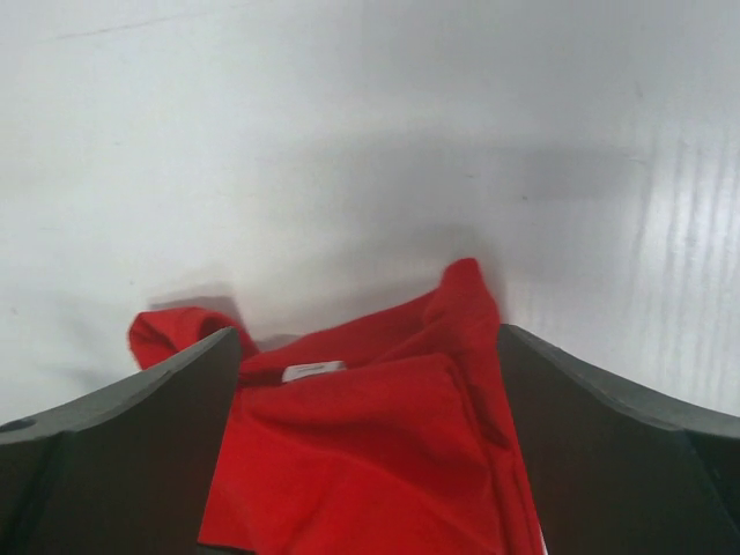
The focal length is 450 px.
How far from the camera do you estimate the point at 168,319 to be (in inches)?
9.35

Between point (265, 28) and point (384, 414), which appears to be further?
point (265, 28)

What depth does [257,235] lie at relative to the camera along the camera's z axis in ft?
0.763

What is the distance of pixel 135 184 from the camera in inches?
10.00

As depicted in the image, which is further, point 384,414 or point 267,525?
point 267,525

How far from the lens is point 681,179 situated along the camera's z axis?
164 millimetres

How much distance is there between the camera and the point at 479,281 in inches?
7.03

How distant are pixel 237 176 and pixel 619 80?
17.2cm

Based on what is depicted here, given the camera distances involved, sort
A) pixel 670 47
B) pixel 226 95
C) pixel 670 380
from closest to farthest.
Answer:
pixel 670 47 → pixel 670 380 → pixel 226 95

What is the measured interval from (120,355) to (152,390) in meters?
0.234

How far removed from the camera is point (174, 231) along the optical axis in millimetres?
252

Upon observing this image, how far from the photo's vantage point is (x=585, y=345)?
0.625ft

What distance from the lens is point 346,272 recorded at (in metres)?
0.221

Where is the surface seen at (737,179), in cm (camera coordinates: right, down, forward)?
(13.0, -3.6, 15.7)

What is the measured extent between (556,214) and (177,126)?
0.628 feet

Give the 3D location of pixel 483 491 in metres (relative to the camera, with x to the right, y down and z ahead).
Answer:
(0.046, 0.084, 0.179)
